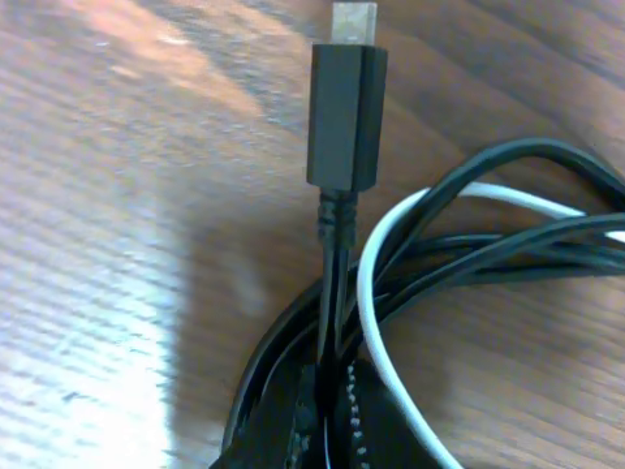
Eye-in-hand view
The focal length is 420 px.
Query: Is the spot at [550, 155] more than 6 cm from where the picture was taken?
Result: yes
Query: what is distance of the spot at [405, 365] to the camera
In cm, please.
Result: 10.0 cm
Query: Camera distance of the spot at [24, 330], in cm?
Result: 9.8 cm
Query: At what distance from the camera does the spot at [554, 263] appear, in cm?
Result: 9.7 cm
